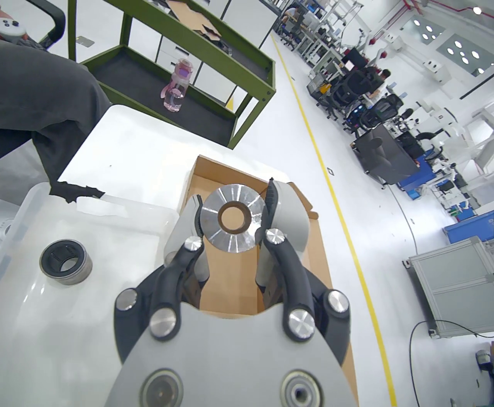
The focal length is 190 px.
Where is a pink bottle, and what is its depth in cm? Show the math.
Position in the image: (174, 92)
Endpoints: (167, 109), (185, 59)
Span in pixels = √((185 − 167)² + (109 − 59)²) = 53 px
Actual span ≈ 22.3 cm
Distance = focal length × actual span ÷ span in pixels = 190 × 22.3 ÷ 53 = 79.9 cm
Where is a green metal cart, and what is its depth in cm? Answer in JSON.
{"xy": [131, 79], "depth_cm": 80.9}
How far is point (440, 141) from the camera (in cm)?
266.2
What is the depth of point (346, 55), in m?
3.593
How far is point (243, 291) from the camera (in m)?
0.398
